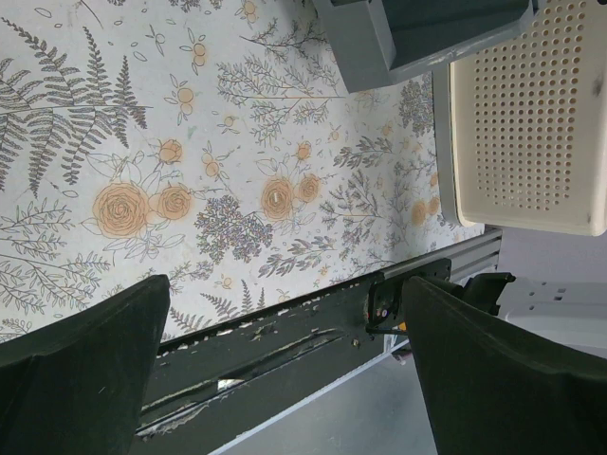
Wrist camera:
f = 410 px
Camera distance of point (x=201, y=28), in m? About 0.308 m from the camera.
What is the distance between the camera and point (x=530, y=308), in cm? The camera is 43.1 cm from point (x=530, y=308).
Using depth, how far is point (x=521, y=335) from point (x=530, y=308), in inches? Roughly 15.5 in.
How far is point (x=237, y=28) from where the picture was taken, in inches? That's 13.0 in.
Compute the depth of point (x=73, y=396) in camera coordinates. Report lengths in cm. It's about 8.3 cm away.
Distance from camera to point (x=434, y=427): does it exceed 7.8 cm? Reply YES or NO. YES
